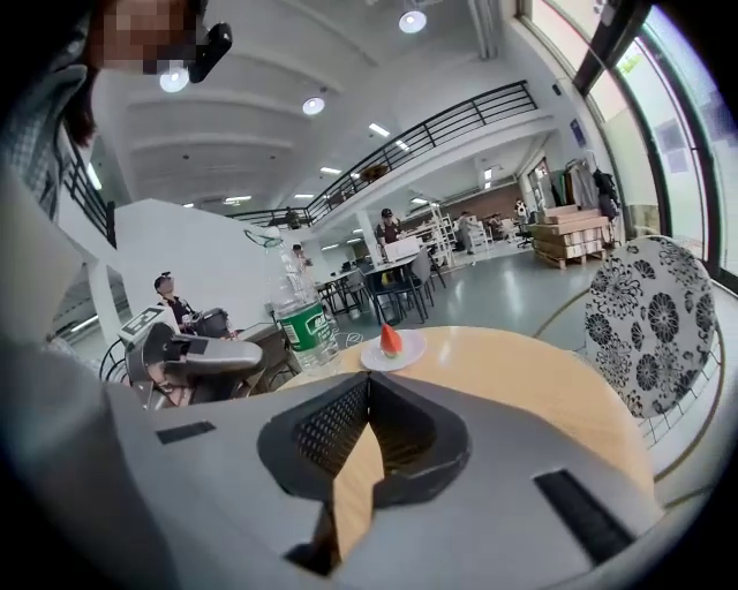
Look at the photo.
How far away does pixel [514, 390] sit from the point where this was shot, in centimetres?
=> 16.6 cm
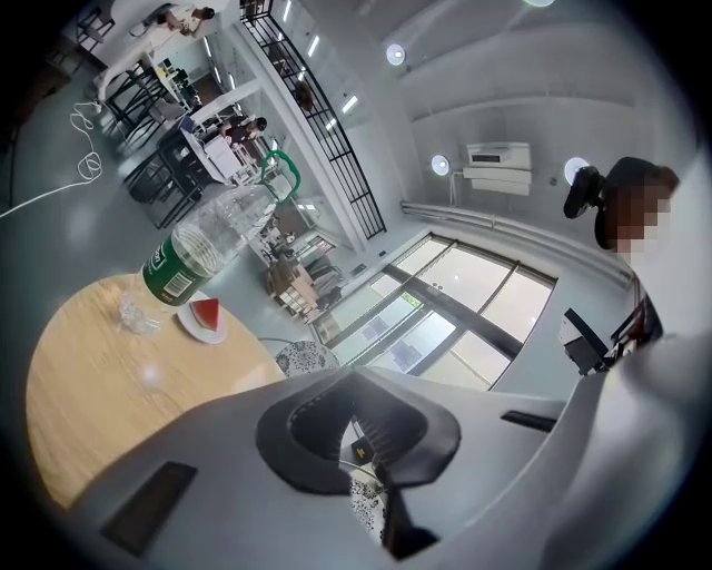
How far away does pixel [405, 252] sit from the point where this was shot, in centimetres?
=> 425.6 cm
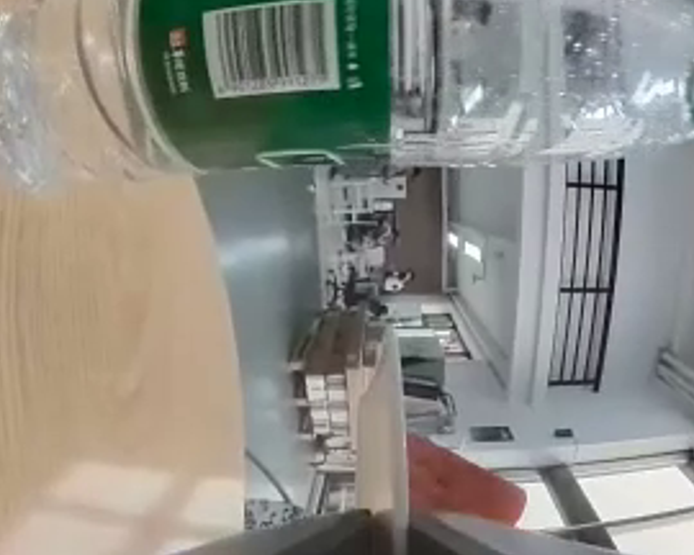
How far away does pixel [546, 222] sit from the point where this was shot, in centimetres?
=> 378.7 cm
